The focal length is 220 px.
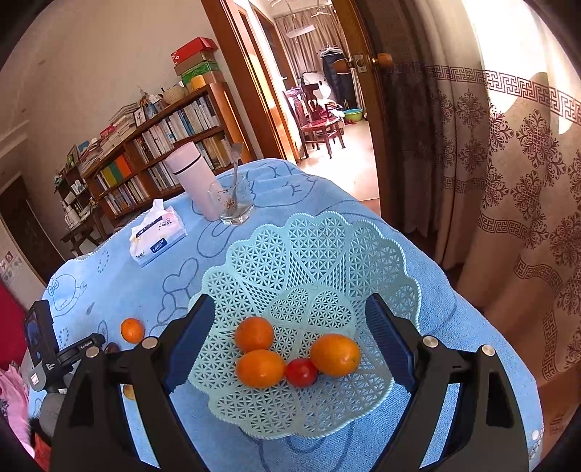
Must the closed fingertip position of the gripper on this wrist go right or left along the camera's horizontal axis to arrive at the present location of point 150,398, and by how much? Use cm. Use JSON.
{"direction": "left", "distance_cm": 4.2}

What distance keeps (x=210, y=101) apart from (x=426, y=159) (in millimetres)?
1176

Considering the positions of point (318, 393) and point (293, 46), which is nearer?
point (318, 393)

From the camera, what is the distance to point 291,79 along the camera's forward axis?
3557mm

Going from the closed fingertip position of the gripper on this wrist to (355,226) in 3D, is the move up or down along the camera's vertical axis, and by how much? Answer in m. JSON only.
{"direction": "up", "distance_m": 0.047}

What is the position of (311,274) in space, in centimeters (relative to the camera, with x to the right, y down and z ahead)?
(2.6, 4.1, 24.8)

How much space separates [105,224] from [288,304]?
238.6 cm

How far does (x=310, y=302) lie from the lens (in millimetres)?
227

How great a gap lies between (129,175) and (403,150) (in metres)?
1.86

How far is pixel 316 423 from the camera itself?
0.363 ft

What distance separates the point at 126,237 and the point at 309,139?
111.12 inches

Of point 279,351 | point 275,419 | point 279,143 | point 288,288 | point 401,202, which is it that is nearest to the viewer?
point 275,419

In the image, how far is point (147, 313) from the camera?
28.9cm

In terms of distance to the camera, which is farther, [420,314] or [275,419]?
[420,314]

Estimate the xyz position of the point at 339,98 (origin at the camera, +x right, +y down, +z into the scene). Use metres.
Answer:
(1.011, -2.754, 3.704)

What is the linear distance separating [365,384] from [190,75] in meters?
1.48

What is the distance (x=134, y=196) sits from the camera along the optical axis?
156.8 cm

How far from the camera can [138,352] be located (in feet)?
0.20

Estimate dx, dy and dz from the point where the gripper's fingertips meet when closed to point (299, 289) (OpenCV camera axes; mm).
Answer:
(12, 21, 116)

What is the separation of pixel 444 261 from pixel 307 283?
3.075 ft

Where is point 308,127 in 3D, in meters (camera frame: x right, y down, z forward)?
(0.259, -1.401, 2.578)

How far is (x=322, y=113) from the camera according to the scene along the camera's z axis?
9.155 ft

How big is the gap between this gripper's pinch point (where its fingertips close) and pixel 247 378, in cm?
9.0

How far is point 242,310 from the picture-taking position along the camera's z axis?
241mm

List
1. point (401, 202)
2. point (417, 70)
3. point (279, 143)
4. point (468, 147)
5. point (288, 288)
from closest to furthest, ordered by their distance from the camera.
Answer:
point (288, 288) → point (468, 147) → point (417, 70) → point (401, 202) → point (279, 143)

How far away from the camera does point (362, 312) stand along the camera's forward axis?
19.4cm

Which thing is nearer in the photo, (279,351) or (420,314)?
(420,314)
